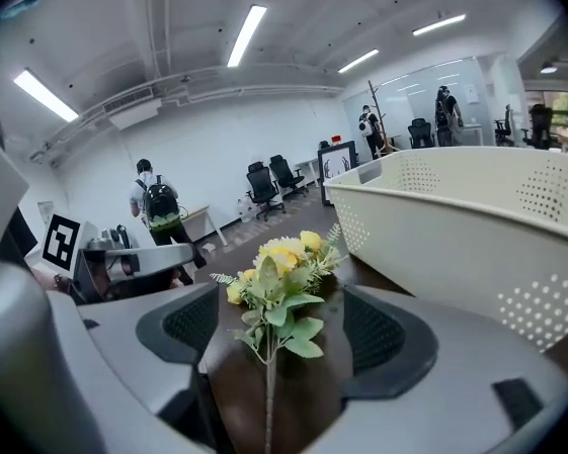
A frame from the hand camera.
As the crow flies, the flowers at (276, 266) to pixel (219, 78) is 13.7 ft.
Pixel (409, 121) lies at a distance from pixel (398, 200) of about 16.6 ft.
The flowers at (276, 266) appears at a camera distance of 0.6 ft.
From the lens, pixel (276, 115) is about 11.5 ft away.
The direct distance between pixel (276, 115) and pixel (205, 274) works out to 14.4 ft.
